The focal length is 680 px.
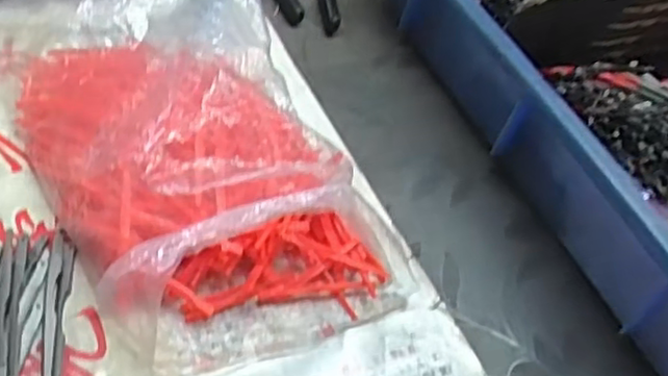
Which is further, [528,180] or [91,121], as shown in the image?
[528,180]

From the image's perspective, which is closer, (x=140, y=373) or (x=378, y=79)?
(x=140, y=373)

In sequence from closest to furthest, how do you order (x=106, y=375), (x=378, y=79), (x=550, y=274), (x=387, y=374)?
(x=106, y=375), (x=387, y=374), (x=550, y=274), (x=378, y=79)

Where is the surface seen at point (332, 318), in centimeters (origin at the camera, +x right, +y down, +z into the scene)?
(-0.1, 7.5, 39.5)

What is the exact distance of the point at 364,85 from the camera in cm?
54.0

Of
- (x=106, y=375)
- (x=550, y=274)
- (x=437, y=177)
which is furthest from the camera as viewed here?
(x=437, y=177)

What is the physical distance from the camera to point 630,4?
0.514 m

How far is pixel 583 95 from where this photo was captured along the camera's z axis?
1.550 ft

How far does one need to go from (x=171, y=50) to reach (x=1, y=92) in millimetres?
128

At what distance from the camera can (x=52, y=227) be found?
39.2cm

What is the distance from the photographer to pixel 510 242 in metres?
0.464

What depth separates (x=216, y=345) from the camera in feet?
1.196

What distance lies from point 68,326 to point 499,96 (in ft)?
1.047

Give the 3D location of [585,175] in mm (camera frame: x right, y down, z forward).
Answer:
(148, -7, 420)

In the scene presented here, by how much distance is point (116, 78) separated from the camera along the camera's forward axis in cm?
43.1

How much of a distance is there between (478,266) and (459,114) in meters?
0.143

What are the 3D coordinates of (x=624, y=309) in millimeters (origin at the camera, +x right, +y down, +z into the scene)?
(171, 72, 419)

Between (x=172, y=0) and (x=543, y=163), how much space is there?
272mm

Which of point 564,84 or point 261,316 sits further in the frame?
point 564,84

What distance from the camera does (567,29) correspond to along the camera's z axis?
508 millimetres

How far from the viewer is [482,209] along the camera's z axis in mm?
481

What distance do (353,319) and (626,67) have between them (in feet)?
0.928

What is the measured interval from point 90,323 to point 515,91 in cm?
30.8
